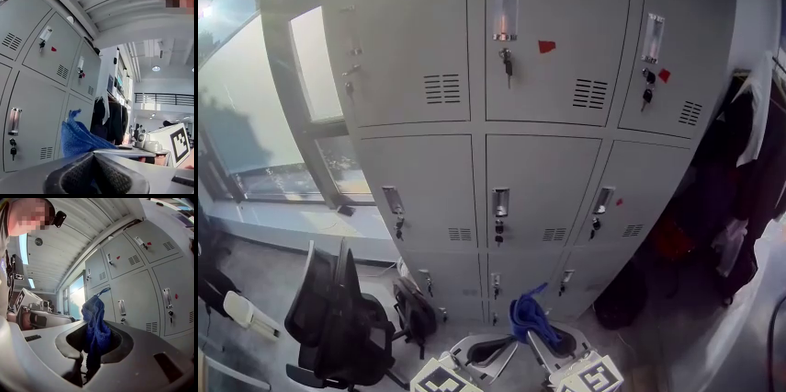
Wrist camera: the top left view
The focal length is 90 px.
- distance between point (133, 73) and the cloth at (79, 138): 599.6 centimeters.
- Euclidean distance point (173, 128) to point (140, 91): 647.9 centimeters.
- point (79, 125) camera distance: 13.4 centimeters.
- which nearer point (107, 109) vs the cloth at (79, 138): The cloth at (79, 138).
- camera-nearest of point (133, 73) and point (173, 128): Point (173, 128).
- depth at point (56, 67): 44.2 centimeters.
